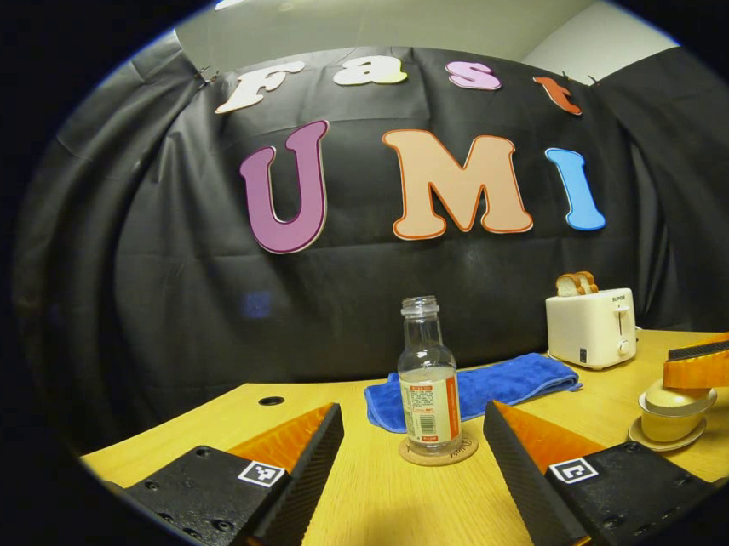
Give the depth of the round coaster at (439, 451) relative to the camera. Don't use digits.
Nine inches
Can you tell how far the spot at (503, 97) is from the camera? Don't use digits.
Twenty-three inches
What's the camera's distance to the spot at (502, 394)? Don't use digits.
Thirteen inches
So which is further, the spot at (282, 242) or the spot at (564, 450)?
The spot at (282, 242)
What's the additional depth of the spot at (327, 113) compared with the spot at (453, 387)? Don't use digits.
Fifteen inches
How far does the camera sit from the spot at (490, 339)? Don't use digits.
Twenty-one inches
